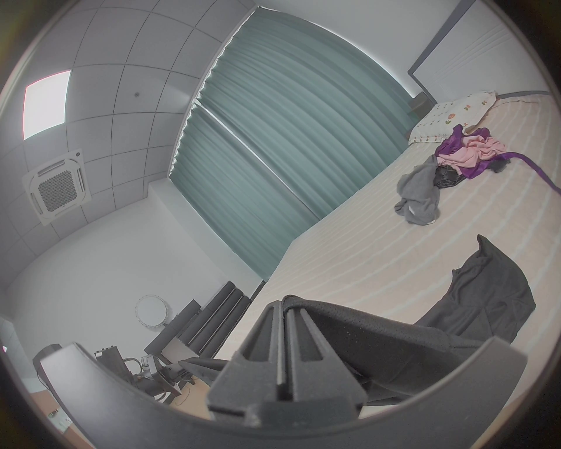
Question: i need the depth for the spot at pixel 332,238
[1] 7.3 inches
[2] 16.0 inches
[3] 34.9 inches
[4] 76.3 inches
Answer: [3] 34.9 inches

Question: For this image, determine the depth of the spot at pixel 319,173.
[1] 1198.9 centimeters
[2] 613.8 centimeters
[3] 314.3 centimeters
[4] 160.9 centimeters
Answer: [4] 160.9 centimeters

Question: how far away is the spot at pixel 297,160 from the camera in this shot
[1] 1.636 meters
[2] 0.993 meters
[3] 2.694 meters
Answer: [1] 1.636 meters

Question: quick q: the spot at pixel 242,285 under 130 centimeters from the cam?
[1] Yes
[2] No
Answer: [2] No

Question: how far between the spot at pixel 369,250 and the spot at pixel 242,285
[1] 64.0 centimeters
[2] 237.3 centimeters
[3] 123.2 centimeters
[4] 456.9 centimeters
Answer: [2] 237.3 centimeters

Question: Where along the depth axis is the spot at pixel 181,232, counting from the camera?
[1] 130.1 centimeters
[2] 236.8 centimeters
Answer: [2] 236.8 centimeters

